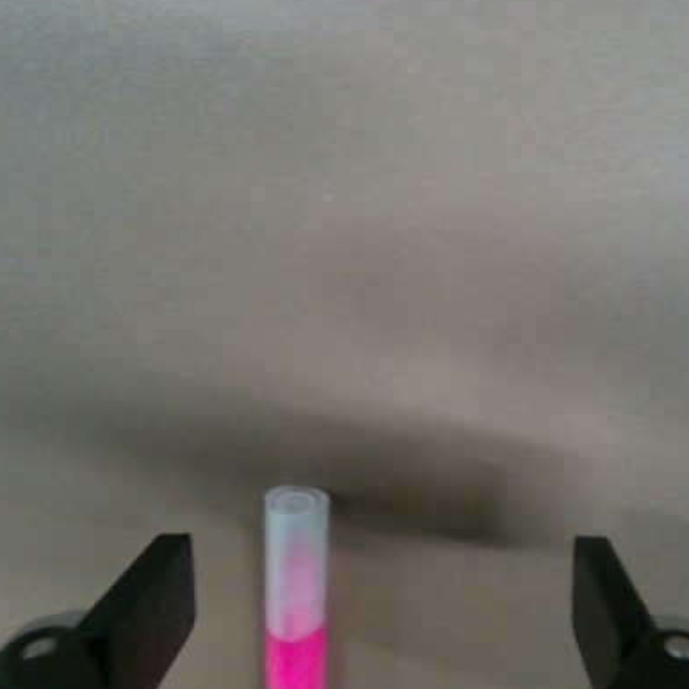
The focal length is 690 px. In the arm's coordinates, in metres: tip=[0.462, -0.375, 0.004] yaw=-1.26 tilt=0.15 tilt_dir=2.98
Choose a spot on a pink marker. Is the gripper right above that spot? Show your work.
Pink marker: at (292, 510)
Spot straight below the gripper: (389, 558)
Offset right in the image ≈ -0.023 m
Offset up in the image ≈ 0.016 m
Image right, in the arm's axes = (cos(yaw), sin(yaw)) = (cos(-1.26), sin(-1.26)) = (0.306, -0.952)
Image up, in the arm's axes = (-sin(yaw), cos(yaw)) = (0.952, 0.306)
Move = offset right · image right + offset up · image up = -0.023 · (0.306, -0.952) + 0.016 · (0.952, 0.306) = (0.008, 0.027) m
New position = tip + move = (0.462, -0.375) + (0.008, 0.027) = (0.470, -0.348) m
Distance to move = √(0.008² + 0.027²) = 0.028 m
Lined up (within 0.02 m)? 0.028 ≥ 0.02, so no
